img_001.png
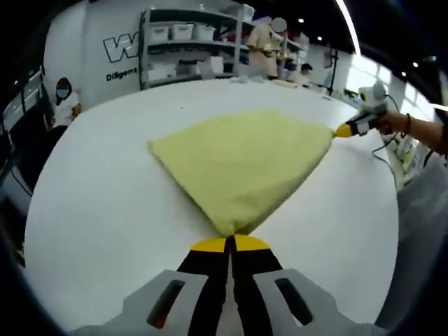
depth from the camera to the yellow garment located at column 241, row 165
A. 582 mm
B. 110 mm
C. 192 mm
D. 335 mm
C
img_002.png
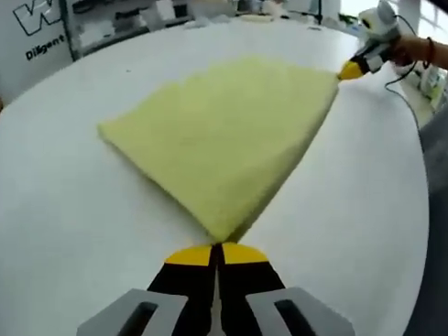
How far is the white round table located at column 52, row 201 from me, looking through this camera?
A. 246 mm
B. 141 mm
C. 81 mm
B
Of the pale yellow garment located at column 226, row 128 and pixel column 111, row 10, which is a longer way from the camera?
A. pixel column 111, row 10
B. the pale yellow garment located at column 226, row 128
A
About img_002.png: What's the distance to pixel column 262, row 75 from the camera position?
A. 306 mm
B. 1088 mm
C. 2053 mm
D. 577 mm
A
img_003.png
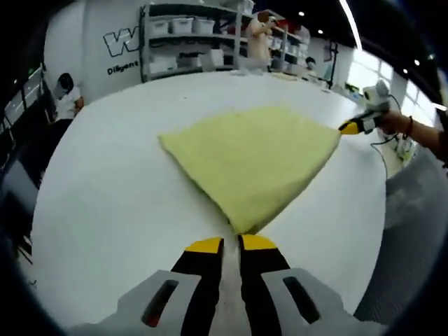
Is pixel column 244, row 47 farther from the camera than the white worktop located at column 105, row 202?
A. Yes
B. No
A
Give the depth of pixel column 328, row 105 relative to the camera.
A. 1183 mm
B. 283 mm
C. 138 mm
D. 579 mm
D
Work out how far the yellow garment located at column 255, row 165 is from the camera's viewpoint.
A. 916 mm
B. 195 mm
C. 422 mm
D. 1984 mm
B
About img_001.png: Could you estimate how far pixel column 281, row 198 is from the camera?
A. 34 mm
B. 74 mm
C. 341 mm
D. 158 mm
D
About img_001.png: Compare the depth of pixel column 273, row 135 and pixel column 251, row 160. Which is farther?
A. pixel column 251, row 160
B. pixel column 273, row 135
B
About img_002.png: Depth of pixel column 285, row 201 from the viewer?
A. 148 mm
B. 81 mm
A
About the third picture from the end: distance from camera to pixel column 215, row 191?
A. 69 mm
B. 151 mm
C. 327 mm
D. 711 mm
B
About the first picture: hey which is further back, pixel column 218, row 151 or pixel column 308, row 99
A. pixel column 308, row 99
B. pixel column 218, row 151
A
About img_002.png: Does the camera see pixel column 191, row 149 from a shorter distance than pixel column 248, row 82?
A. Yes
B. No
A
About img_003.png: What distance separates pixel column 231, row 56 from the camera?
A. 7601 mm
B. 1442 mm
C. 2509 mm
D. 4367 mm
C
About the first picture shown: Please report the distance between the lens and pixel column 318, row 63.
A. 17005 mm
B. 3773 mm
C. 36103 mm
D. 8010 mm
B
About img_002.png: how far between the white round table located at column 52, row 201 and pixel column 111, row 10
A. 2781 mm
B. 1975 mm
A
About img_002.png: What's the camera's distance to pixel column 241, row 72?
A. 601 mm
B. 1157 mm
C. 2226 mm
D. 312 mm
D
